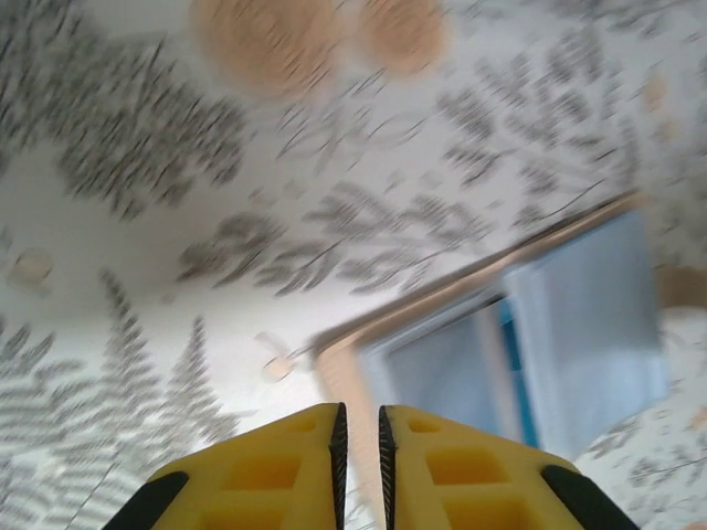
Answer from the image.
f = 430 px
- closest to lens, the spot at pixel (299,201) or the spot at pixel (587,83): The spot at pixel (299,201)
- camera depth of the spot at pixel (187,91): 5 inches
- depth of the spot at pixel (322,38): 5 inches
